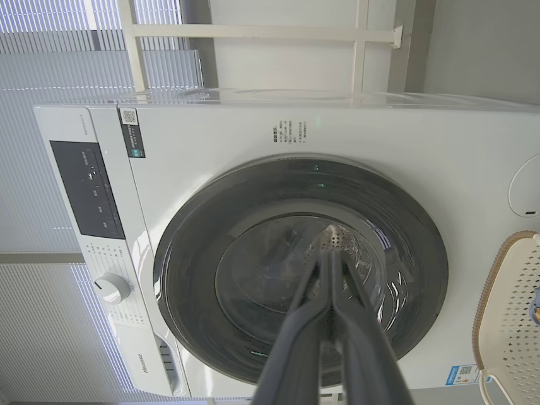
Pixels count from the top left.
**depth of the surface at column 382, row 165
(in mm)**
406 millimeters

**depth of the surface at column 41, row 188
(in mm)**
1641 millimeters

**depth of the surface at column 200, row 350
(in mm)**
560 millimeters

